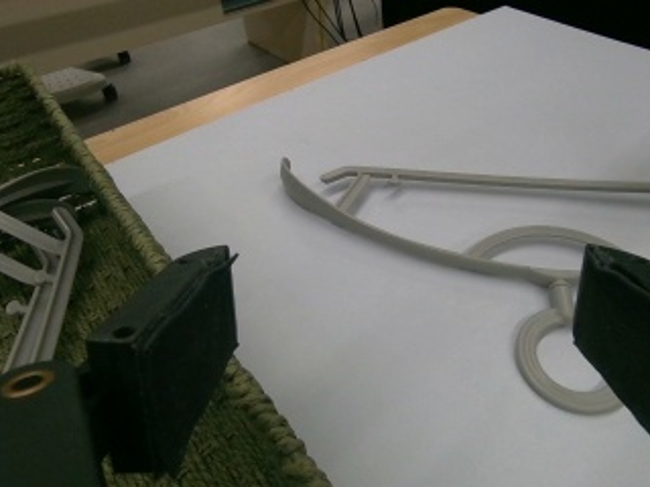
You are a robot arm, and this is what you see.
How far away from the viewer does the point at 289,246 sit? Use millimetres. 319 millimetres
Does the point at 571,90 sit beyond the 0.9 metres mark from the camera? No
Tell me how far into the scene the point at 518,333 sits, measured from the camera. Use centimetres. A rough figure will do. 25 centimetres
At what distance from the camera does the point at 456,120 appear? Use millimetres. 425 millimetres
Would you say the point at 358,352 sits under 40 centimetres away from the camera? Yes
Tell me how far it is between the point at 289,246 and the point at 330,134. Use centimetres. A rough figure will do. 15 centimetres
